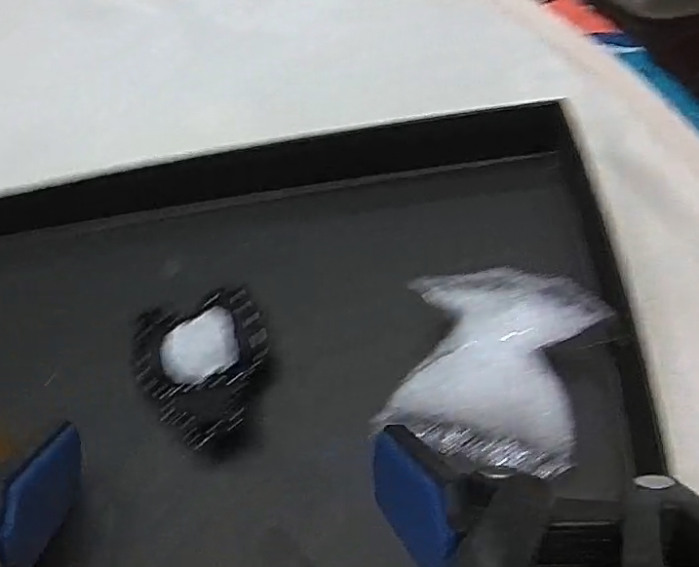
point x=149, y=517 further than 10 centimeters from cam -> Yes.
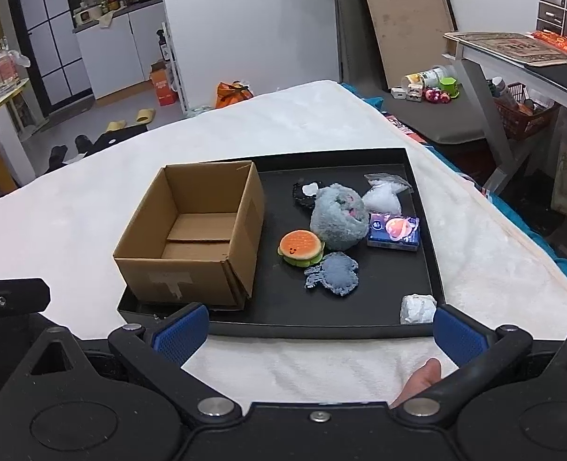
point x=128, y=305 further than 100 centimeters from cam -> No.
